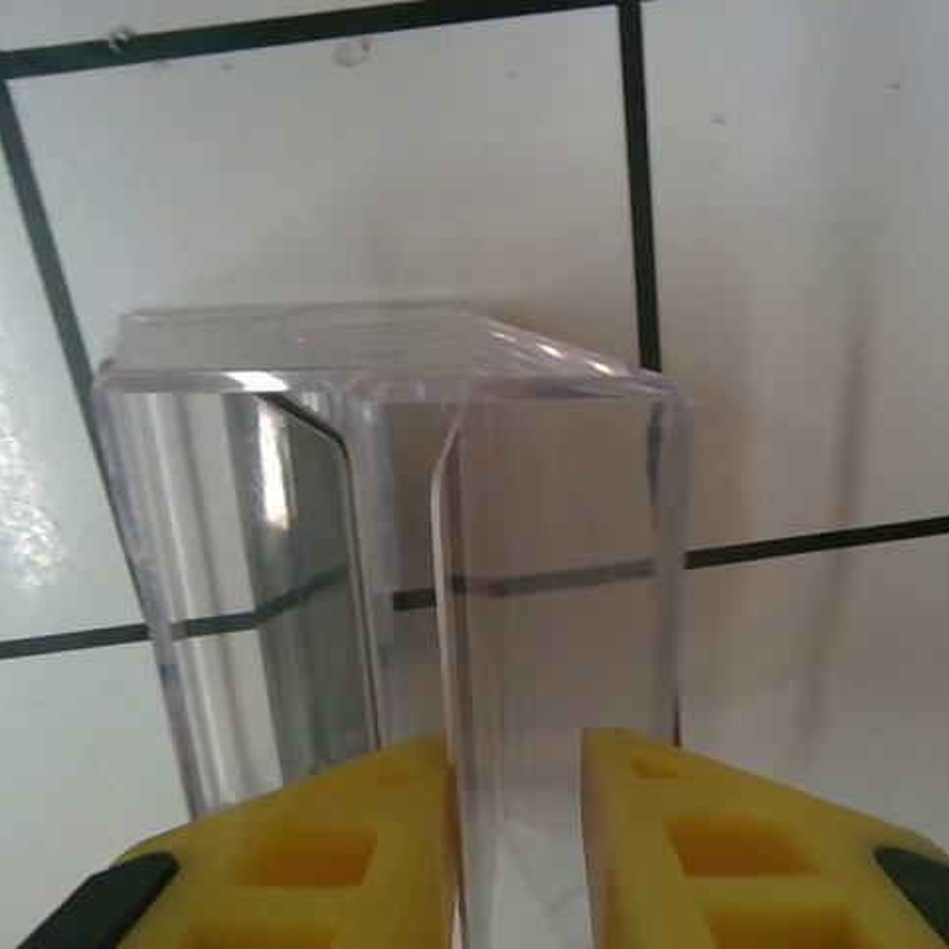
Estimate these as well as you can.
**How far should you strafe to line up with the dark credit card near <317, 594>, in cm?**
left by 3.8 centimeters

**How much approach distance remains between the fingertips and the dark credit card near <317, 594>, in cm?**
5.6 centimeters

